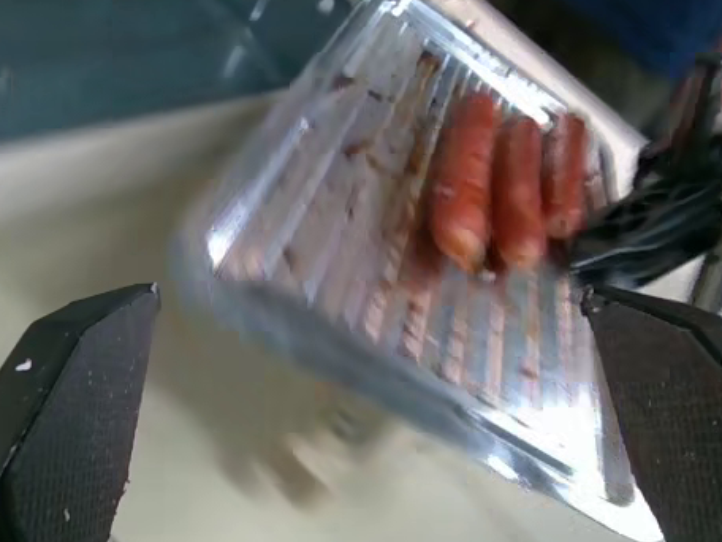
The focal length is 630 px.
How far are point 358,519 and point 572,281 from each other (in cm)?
12.0

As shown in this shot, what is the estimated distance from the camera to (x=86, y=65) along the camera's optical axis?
269mm

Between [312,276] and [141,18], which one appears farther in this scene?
[141,18]

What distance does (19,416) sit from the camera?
60 mm

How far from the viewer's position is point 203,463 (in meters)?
0.208

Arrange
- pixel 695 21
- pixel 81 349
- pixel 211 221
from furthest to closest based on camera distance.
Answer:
pixel 695 21 > pixel 211 221 > pixel 81 349

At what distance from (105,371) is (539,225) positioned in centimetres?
17.2

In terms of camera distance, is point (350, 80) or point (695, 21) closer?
point (350, 80)

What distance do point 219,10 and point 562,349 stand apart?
277 millimetres

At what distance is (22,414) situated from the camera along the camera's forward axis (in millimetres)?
61

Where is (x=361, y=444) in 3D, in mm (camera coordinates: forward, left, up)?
(252, 0, -70)

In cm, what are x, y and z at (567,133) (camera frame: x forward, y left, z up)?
(26.8, -8.7, 5.8)

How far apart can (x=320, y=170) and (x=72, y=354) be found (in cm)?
14.5

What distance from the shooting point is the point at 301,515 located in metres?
0.220

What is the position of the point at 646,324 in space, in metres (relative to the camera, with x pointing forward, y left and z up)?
(0.089, -0.040, -0.007)

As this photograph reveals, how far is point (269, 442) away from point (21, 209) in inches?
4.90

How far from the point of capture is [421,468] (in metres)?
0.264

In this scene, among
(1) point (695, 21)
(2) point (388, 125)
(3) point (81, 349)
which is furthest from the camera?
(1) point (695, 21)

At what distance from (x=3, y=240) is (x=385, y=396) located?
0.144 metres

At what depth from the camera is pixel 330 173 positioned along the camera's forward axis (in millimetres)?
207

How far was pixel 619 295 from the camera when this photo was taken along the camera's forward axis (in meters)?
0.100

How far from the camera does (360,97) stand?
0.807 feet
